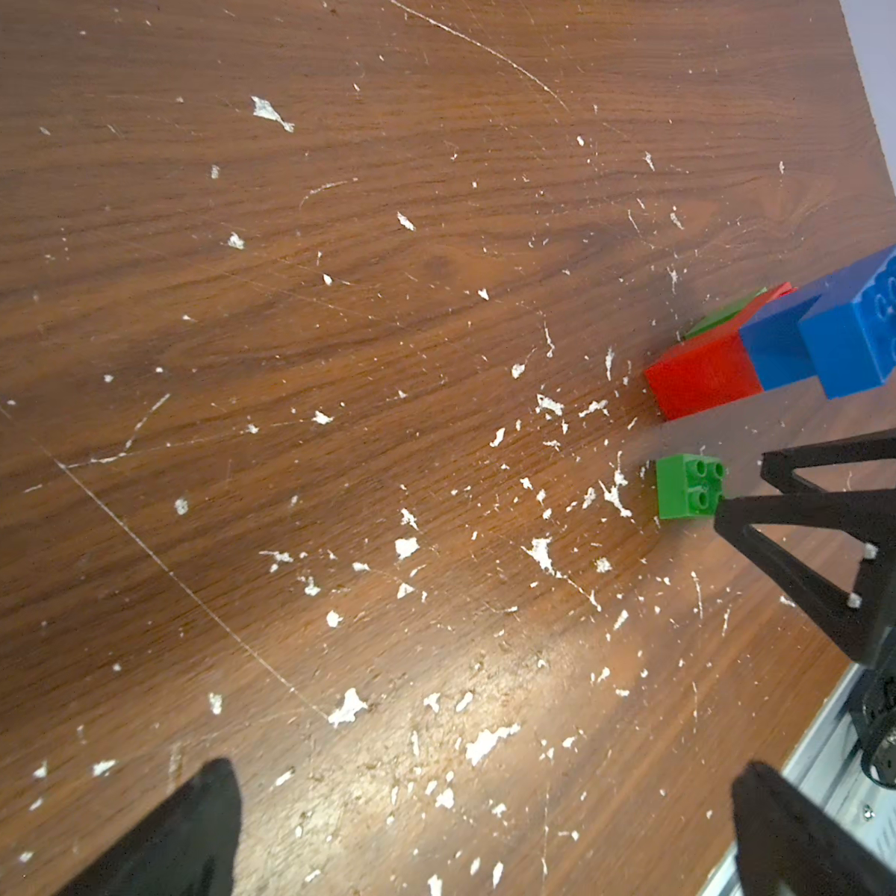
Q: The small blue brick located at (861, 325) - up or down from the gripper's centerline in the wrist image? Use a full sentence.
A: From the wrist cam's viewpoint, getting the tool on the small blue brick located at (861, 325) means going up.
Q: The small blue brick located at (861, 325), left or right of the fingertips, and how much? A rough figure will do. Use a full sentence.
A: Taken left-right from the claw, the small blue brick located at (861, 325) is located 139 millimeters right.
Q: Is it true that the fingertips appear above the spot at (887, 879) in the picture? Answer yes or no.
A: Yes.
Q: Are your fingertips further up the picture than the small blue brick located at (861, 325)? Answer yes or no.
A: No.
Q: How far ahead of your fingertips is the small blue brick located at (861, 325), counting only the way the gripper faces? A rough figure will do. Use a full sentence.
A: In the pointing direction, the distance still to close between the jaws and the small blue brick located at (861, 325) is 123 millimeters.
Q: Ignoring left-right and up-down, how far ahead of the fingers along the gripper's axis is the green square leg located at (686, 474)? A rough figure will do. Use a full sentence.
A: To be level with the green square leg located at (686, 474), the gripper must still advance 180 millimeters.
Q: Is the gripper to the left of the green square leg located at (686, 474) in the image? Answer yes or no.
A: Yes.
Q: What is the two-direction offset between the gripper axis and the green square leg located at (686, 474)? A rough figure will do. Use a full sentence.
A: To line the gripper up with the green square leg located at (686, 474) in its own frame, it should move 113 millimeters right and 39 millimeters down.
